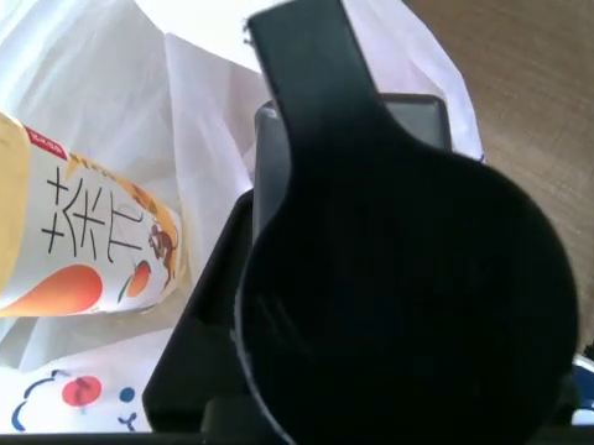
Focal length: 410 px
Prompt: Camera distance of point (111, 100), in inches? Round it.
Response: 10 in

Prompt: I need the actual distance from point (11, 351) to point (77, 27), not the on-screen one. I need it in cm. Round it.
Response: 18 cm

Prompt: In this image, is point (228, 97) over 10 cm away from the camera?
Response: yes

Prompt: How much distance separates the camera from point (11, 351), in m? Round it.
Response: 0.22 m

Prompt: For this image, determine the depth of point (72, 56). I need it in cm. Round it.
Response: 22 cm

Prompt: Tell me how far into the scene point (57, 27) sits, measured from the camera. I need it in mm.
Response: 201 mm

